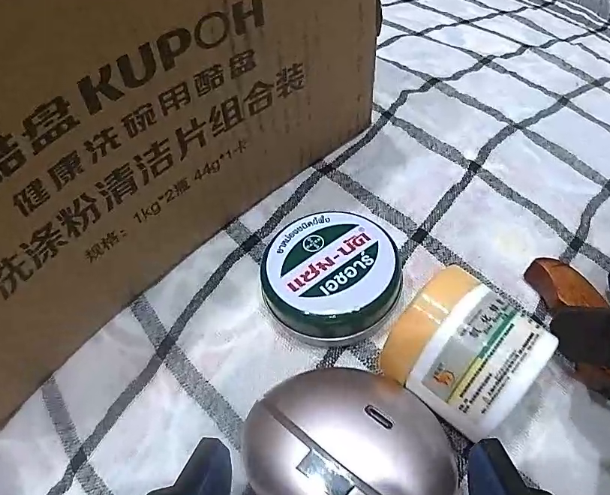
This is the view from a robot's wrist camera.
(1) Can you measure the silver egg-shaped case at <353, 466> to pixel <251, 320>? Use inches. No need to be exact. Format: JSON
Solution: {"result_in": 3}
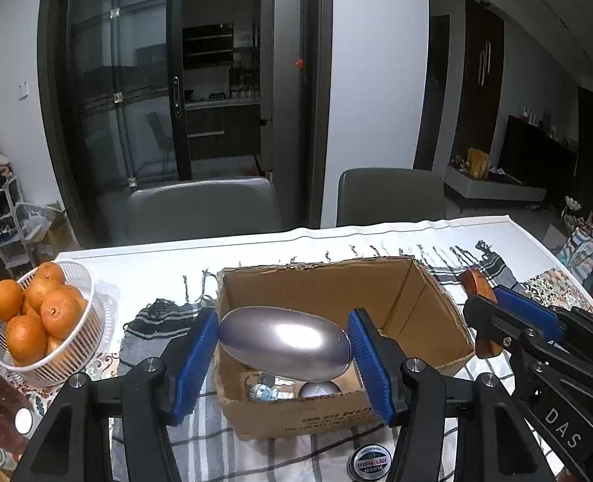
(2) Can you measure the open cardboard box at <430, 298> to the small jar at <371, 462>? Use inches. No need to be exact. Format: JSON
Solution: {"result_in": 8}
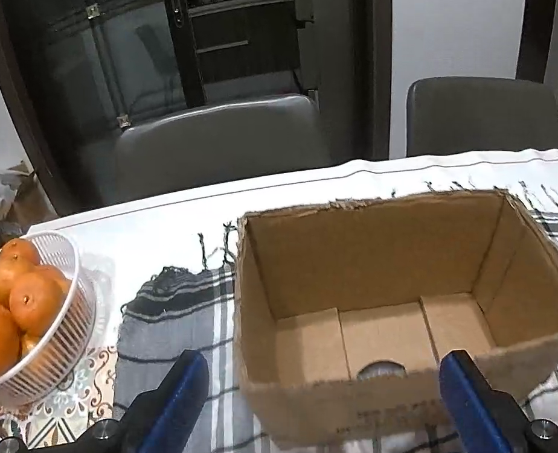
(3) Can you measure pixel <233, 39> to the box at <528, 265>? Use inches. No need to be exact. Format: JSON
Solution: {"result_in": 125}
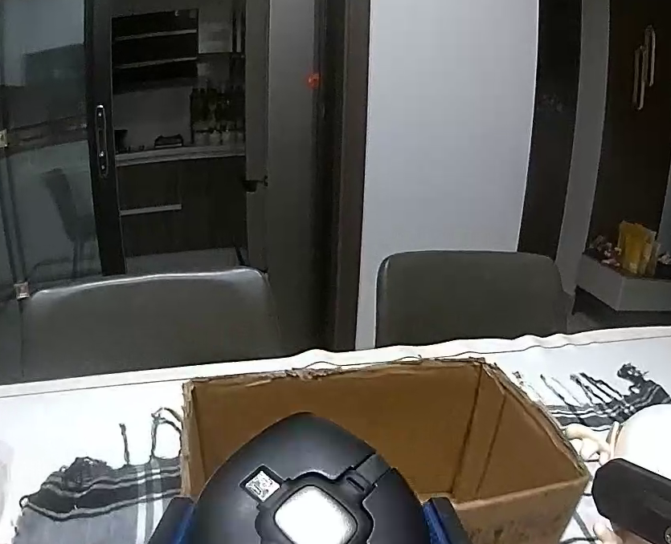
(4) Can you measure the round black gadget at <311, 537> to the open cardboard box at <516, 456>? Use inches. No need to be exact. Format: JSON
Solution: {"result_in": 11}
